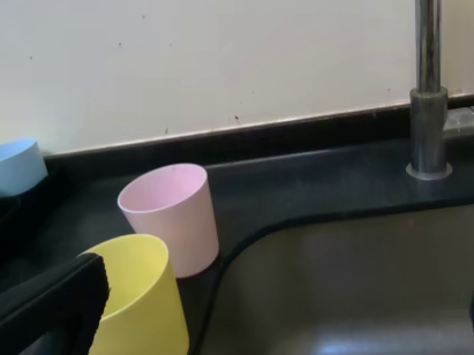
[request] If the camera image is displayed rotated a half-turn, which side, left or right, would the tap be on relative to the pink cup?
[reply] Left
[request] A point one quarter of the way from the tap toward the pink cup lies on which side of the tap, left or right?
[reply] Left
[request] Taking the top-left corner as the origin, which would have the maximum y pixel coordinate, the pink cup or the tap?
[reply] The pink cup
